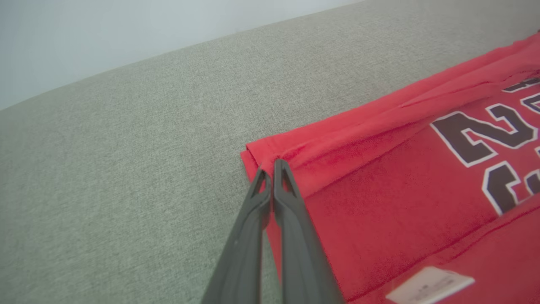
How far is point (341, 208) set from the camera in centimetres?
13.3

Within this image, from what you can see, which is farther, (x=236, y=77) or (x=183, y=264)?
(x=236, y=77)

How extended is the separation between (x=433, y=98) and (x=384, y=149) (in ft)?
0.206

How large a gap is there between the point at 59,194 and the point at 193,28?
38.2 cm

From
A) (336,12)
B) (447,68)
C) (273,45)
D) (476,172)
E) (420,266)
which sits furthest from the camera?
(336,12)

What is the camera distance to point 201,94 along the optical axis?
0.649ft

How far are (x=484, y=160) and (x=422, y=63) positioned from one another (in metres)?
0.114

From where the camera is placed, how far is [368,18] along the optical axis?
0.265 m

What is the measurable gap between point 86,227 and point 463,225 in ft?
0.820

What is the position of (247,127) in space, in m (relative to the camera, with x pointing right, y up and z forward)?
(-0.019, 0.028, 0.170)

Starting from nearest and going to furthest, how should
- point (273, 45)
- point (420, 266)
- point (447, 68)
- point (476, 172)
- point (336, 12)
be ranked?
point (420, 266), point (476, 172), point (447, 68), point (273, 45), point (336, 12)

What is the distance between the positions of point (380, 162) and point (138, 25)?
45.7 centimetres

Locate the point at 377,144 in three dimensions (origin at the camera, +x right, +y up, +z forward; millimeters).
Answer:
(79, 12, 150)

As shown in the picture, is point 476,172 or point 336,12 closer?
point 476,172

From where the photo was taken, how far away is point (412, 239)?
0.121 m

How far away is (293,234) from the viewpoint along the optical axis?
0.220ft

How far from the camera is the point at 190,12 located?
37.3 centimetres

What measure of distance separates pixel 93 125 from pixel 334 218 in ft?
0.765

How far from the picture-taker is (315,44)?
9.24 inches

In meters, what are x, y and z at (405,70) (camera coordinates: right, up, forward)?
(0.132, 0.089, 0.195)

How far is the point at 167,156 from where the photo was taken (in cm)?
16.0

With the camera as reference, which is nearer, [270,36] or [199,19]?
[270,36]

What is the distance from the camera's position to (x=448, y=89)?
6.46 inches
